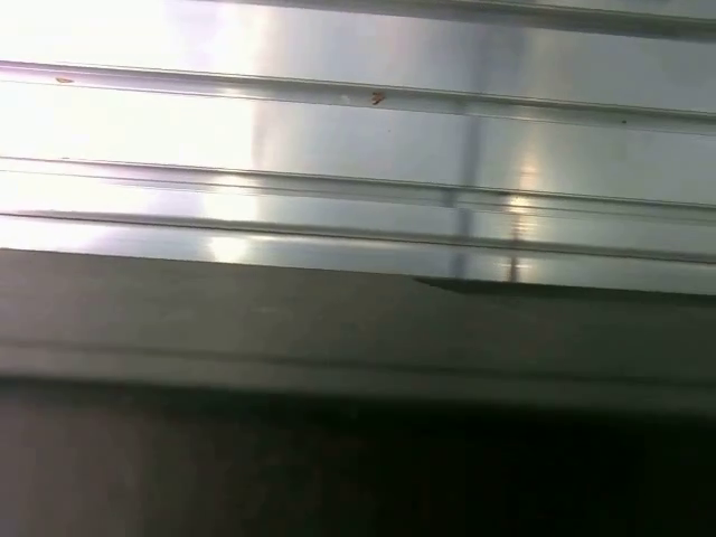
What's the length of the vector from the spot at (298, 95) to the spot at (695, 246) (m)? Roughly is fine.

As the crow flies, the spot at (298, 95) to the spot at (695, 246) is 0.21 m.

Straight-line distance, the spot at (584, 173) to the spot at (95, 156) (m)? Roughly is fine.

A straight line from the spot at (584, 173) to the spot at (95, 156) would be 0.23 m long.

What depth would a depth sensor at the camera report for the spot at (464, 251) (m)? Roughly is fine.

The distance between the lens and the spot at (464, 251) is 0.22 m.

How far off is the spot at (300, 75) from whoever took this picture (m)? Roughly is fine.

The z-distance from the camera to the spot at (300, 75) is 0.20 m.

distance from camera to the spot at (592, 87) (m)? Roughly is fine.

From the viewpoint of this photo, the spot at (592, 87) is 0.20 m away.

Length of the straight line joining the spot at (464, 251) and the spot at (300, 75) (m)? Roughly is fine.

The estimated distance from the spot at (300, 75) to the spot at (464, 251) is 0.11 m.

the depth at the spot at (298, 95) (m)? Roughly is fine.

The spot at (298, 95) has a depth from the camera of 0.20 m.

